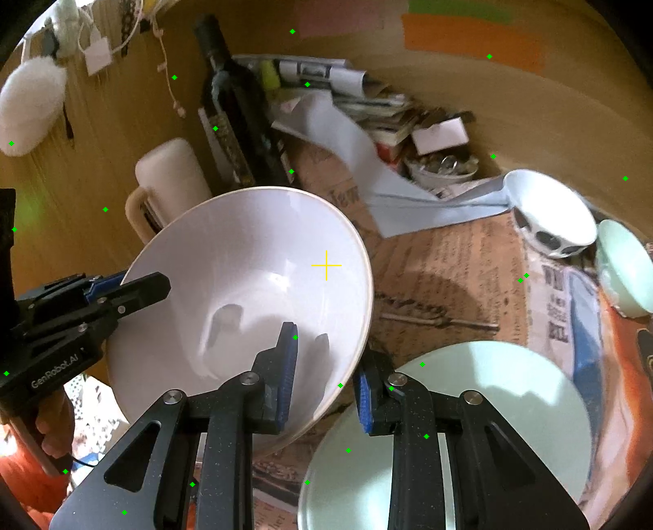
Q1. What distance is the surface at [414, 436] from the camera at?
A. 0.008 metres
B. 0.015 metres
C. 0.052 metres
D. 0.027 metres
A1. C.

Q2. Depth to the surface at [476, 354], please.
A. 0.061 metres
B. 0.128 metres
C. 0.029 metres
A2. B.

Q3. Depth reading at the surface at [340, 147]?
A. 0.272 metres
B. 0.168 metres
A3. A.

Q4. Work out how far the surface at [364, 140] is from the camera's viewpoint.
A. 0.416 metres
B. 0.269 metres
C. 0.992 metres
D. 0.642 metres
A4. B.

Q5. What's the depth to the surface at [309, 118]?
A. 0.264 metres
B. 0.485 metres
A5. A.

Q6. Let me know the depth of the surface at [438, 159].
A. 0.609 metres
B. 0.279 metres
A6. B.

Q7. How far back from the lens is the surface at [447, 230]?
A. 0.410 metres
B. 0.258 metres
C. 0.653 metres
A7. B.

